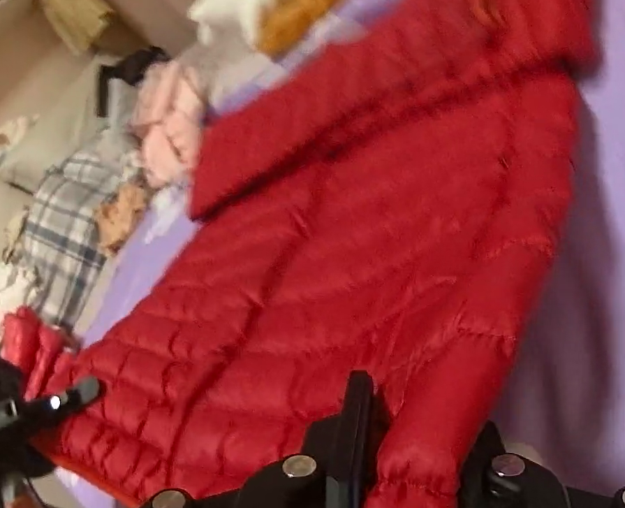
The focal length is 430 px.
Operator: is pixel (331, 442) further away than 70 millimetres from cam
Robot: Yes
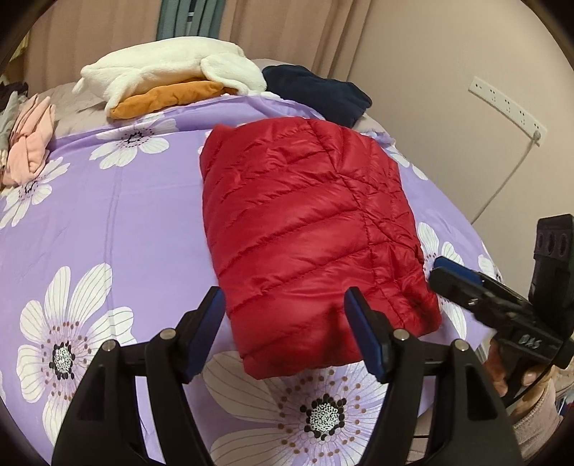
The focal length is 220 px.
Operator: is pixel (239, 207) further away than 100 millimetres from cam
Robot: Yes
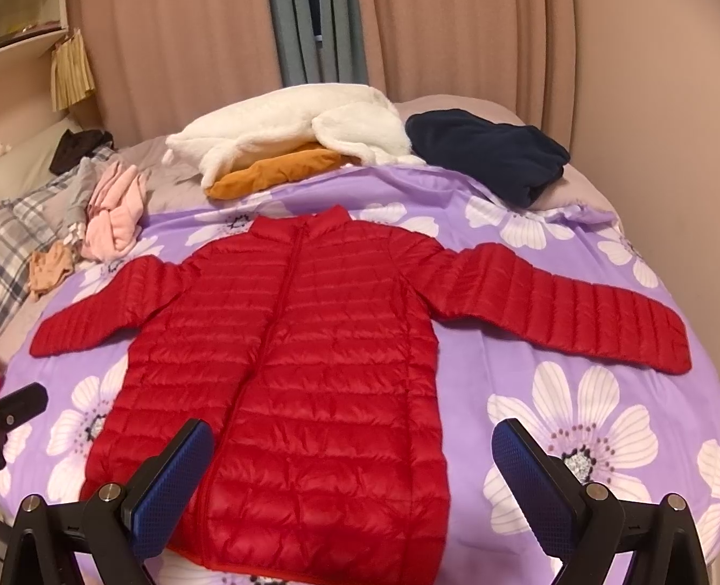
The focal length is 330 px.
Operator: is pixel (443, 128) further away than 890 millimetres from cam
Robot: No
